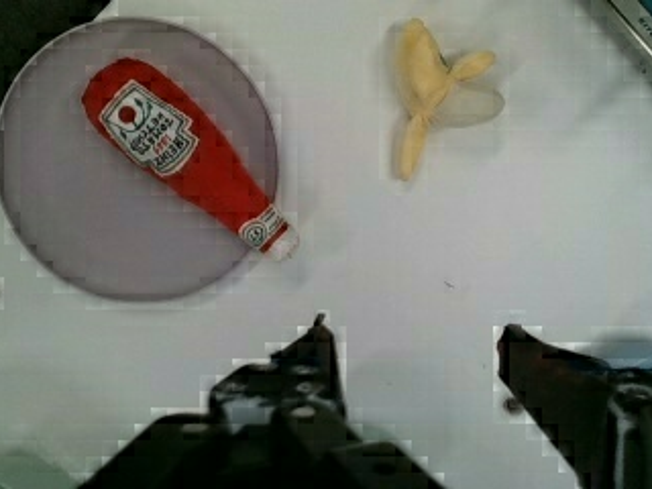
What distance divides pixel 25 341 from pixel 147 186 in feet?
0.575

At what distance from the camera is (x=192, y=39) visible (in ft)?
1.746

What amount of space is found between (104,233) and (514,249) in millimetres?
365

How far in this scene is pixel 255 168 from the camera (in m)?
0.543

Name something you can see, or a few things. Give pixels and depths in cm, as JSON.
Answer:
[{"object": "mauve-grey plate", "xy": [62, 235], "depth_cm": 52.3}, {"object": "ketchup", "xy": [184, 157], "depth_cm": 50.6}, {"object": "peeled banana", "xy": [435, 92], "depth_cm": 54.7}]

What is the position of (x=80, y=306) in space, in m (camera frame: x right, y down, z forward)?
(-0.215, 0.055, 0.544)

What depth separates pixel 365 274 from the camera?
1.869ft

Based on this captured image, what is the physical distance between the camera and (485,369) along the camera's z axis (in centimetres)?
57.3

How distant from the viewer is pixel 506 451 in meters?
0.571

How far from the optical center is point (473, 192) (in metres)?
0.578

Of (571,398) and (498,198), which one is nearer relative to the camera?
(571,398)

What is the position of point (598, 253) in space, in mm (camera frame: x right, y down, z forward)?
(246, 8, 584)

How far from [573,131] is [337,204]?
0.738 ft

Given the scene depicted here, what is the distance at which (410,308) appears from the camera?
0.574 m

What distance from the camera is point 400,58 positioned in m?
0.552

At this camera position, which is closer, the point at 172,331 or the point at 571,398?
the point at 571,398

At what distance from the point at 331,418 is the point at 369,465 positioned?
0.024 metres

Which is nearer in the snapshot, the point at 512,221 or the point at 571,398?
the point at 571,398
